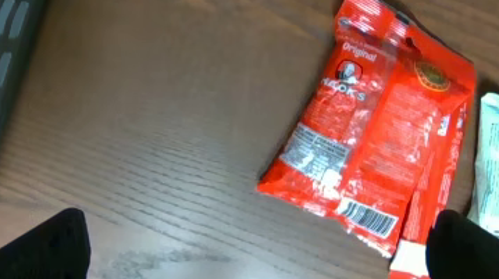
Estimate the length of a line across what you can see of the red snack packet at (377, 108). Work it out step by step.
Real size ≈ 15.4 cm
Edge pixels: (324, 216), (417, 28)
Size in pixels = sqrt((417 - 324)^2 + (216 - 28)^2) = 210 px
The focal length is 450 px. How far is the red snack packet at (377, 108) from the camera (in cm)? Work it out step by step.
Distance from the camera = focal length * real size / size in pixels = 450 * 15.4 / 210 = 33.0 cm
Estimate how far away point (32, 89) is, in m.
0.35
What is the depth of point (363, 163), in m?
0.31
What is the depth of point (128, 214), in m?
0.35
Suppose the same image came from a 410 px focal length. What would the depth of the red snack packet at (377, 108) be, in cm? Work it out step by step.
Distance from the camera = focal length * real size / size in pixels = 410 * 15.4 / 210 = 30.1 cm
